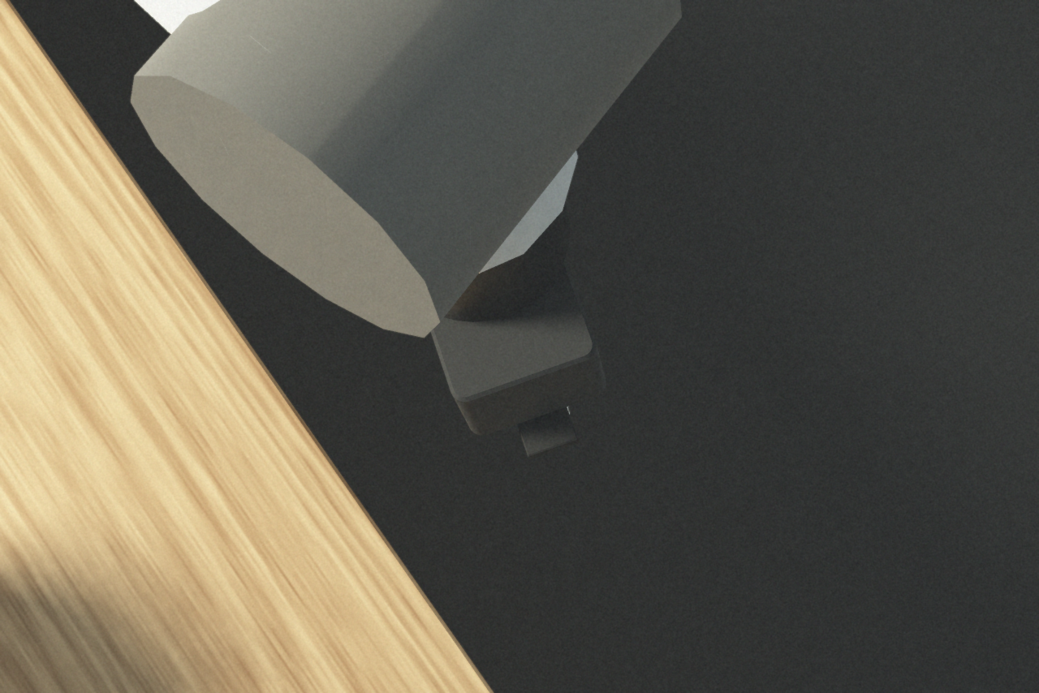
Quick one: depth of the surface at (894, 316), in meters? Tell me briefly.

I'd say 1.89 m.

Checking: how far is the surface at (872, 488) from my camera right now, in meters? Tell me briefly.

Close to 1.84 m.

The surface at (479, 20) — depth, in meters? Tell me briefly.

It's about 0.50 m away.

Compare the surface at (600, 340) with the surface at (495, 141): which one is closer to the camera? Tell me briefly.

Closer: the surface at (495, 141)

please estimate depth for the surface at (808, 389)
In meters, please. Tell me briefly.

The surface at (808, 389) sits about 1.86 m away.

